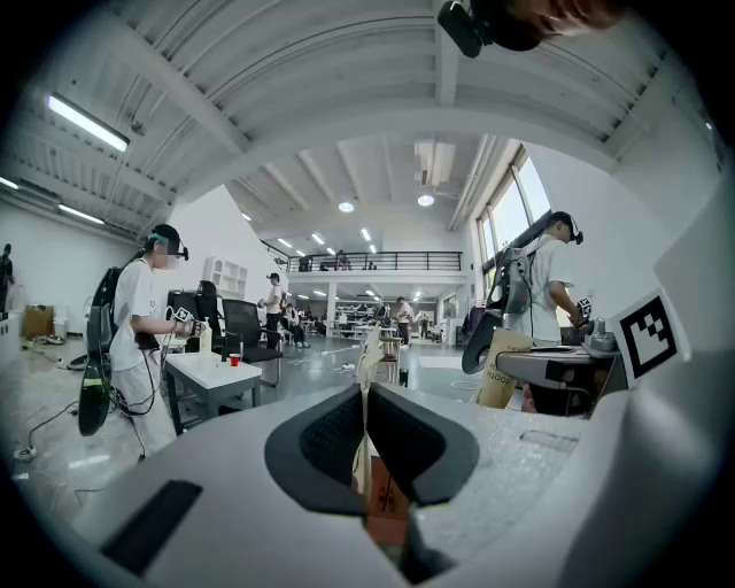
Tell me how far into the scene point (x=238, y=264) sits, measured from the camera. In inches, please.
It's about 136.5 inches away.
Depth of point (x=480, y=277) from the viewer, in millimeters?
Somewhere near 4839 millimeters.
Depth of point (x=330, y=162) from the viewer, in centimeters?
Depth: 496.9 centimeters.
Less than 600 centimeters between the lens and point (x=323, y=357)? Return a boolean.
true
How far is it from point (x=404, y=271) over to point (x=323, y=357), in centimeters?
My estimate is 418.3 centimeters.
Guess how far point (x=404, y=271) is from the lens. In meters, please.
Estimated at 6.163 meters.
